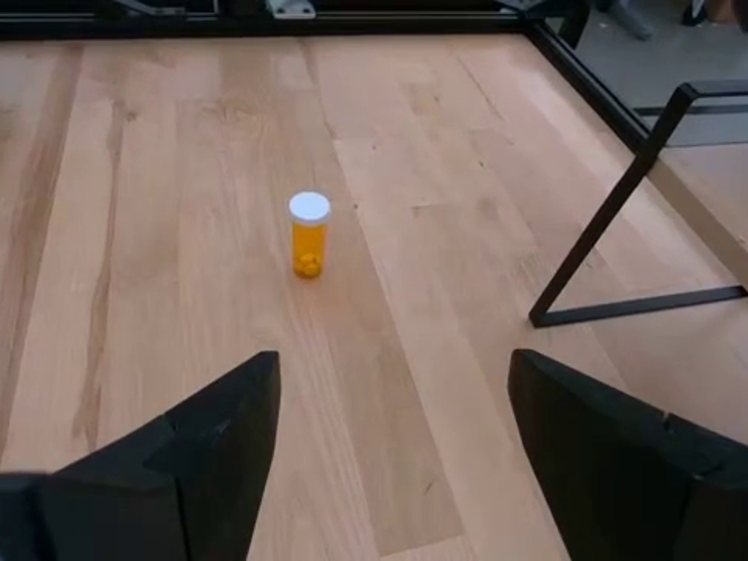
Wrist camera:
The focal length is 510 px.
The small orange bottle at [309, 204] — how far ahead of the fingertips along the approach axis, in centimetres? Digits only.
22.4

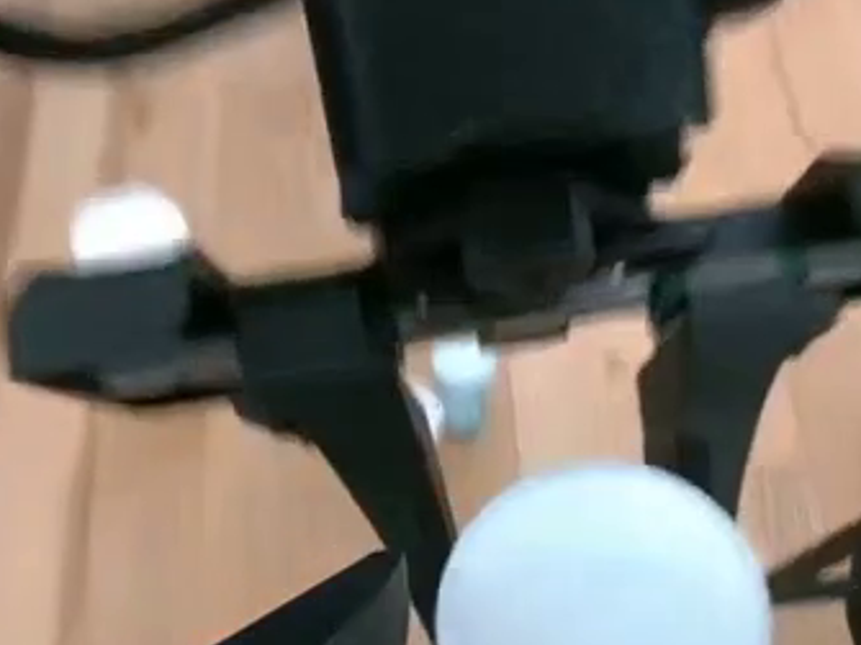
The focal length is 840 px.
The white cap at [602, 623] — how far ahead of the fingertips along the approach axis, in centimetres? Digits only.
0.7

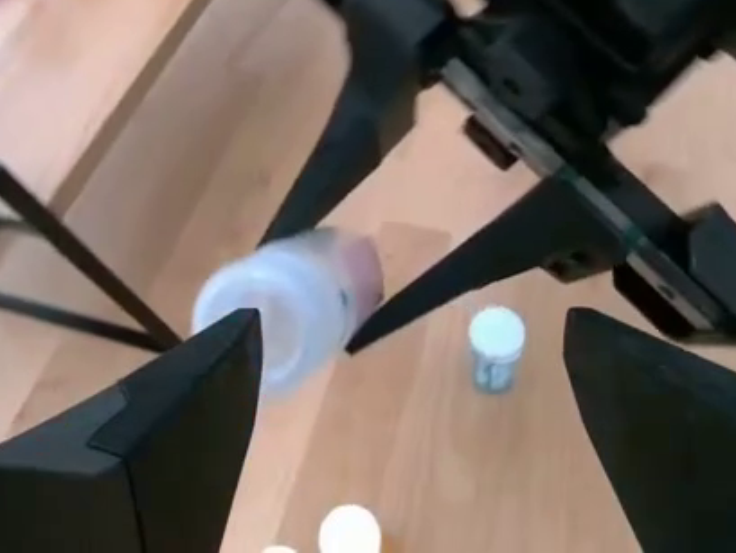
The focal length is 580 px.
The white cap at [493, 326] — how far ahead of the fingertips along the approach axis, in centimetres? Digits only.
15.2

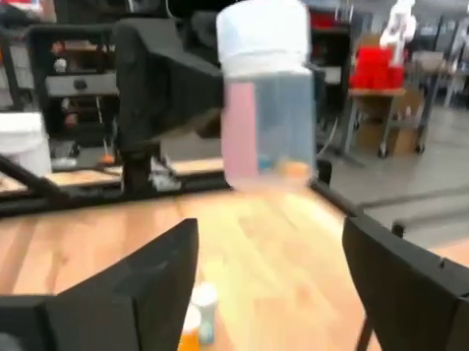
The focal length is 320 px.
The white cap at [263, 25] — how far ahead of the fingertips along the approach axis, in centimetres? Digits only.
1.5

